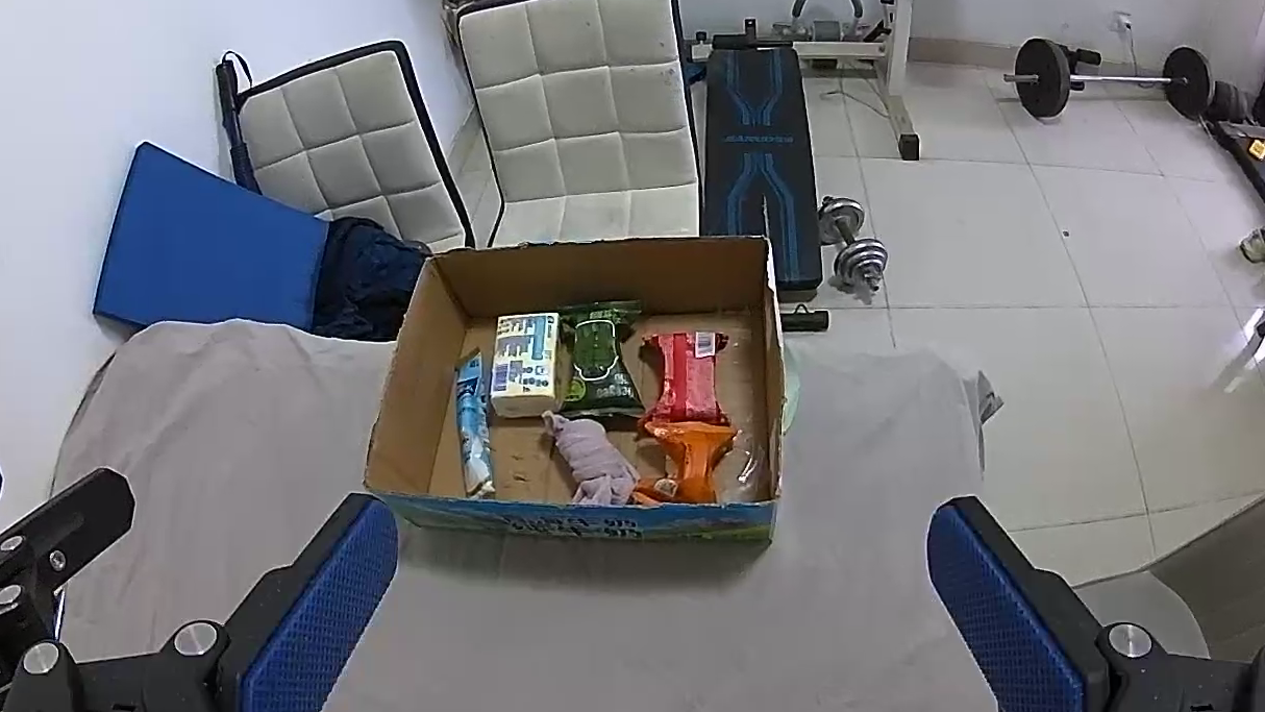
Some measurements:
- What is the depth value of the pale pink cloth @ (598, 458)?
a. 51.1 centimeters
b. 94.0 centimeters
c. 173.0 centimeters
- a
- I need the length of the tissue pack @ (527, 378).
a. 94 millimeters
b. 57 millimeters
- a
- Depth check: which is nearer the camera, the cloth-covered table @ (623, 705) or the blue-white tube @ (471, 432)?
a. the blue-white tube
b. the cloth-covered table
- b
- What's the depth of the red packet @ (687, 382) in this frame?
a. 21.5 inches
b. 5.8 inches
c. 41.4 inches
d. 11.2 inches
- a
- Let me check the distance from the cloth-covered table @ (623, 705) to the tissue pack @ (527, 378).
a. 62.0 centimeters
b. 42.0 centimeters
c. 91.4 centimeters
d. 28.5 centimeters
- d
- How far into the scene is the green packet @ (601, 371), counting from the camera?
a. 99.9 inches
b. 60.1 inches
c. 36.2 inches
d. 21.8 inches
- d
